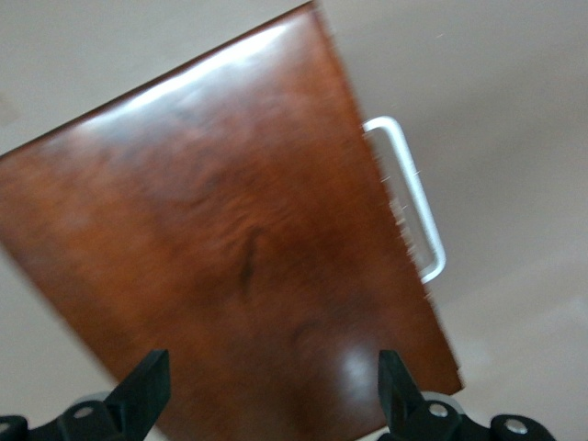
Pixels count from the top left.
Prompt: Do you think the surface at 333,226 or the surface at 21,305 is closer to the camera? Reply in plain English.
Response: Out of the surface at 333,226 and the surface at 21,305, closest to the camera is the surface at 333,226.

Prompt: From the camera, how far is the surface at 110,92, in centimeters? Reply in plain English.
Response: From the lens, the surface at 110,92 is about 40.3 cm away.

Prompt: Is the surface at 410,50 nearer than 30 cm to the camera or not? Return a boolean.
Response: false

Prompt: Please tell me the depth of the surface at 357,245 as seen from the camera. Report lengths in centimeters. Reply in plain English.
Response: By my estimate, the surface at 357,245 is 26.7 cm from the camera.

Prompt: Distance of the surface at 194,246 from the lens, in centimeters? Reply in plain English.
Response: The surface at 194,246 is at a depth of 25.2 cm.

Prompt: From where this photo was taken, how far away is the surface at 149,396, in centimeters? Reply in plain English.
Response: In this image, the depth of the surface at 149,396 is roughly 13.1 cm.

